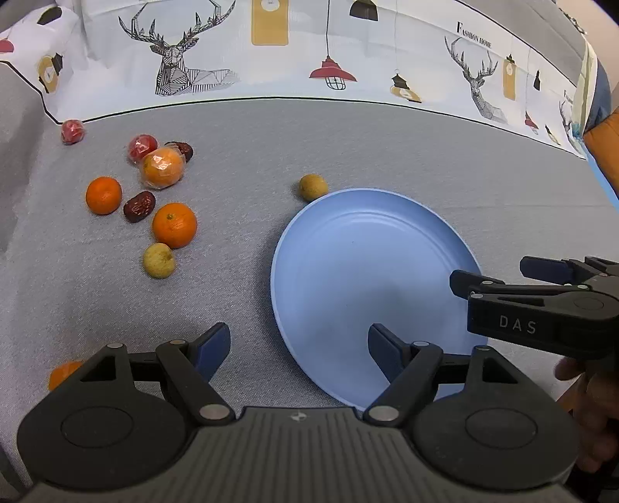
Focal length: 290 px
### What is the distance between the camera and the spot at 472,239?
Roughly 12 in

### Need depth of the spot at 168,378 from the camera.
Roughly 3 in

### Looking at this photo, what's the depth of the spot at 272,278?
Roughly 8 in

